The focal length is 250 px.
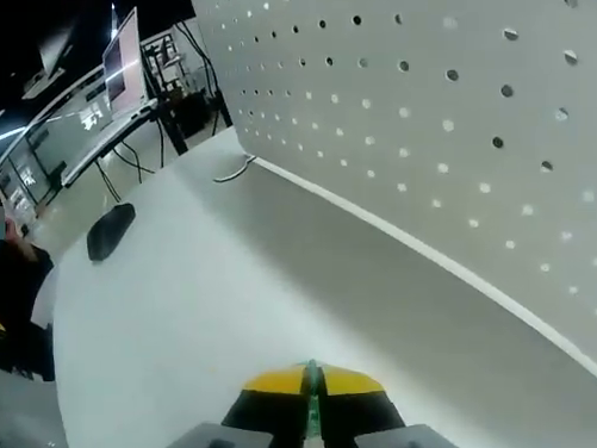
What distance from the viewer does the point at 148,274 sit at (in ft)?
0.728

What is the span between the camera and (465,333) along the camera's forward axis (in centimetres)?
12.1

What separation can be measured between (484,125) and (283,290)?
0.531 ft

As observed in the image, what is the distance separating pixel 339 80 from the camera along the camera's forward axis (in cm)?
13.8

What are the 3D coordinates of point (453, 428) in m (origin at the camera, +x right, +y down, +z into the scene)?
(0.084, 0.109, 0.083)

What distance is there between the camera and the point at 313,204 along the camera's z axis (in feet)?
0.776

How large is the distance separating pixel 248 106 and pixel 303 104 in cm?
9.5

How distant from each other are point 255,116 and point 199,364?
235mm

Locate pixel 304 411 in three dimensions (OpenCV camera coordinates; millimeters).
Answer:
(1, 61, 66)

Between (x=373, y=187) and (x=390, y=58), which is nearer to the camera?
(x=390, y=58)

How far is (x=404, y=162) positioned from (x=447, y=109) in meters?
0.048

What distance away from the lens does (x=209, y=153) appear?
1.311 feet

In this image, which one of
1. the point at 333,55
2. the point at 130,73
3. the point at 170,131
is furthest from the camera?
the point at 170,131

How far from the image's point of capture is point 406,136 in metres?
0.127

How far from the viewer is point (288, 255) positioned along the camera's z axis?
20.0 centimetres

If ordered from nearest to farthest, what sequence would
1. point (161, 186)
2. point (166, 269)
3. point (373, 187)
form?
point (373, 187), point (166, 269), point (161, 186)

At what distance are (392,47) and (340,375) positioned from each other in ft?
0.509

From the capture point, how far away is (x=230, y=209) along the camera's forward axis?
0.264 metres

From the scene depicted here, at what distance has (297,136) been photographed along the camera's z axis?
21.4 cm

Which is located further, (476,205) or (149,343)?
(149,343)

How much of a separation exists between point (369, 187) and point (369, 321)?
0.095 metres

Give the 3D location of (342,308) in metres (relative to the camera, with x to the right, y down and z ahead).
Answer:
(0.029, 0.055, 0.157)

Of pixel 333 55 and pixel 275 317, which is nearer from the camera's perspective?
pixel 333 55
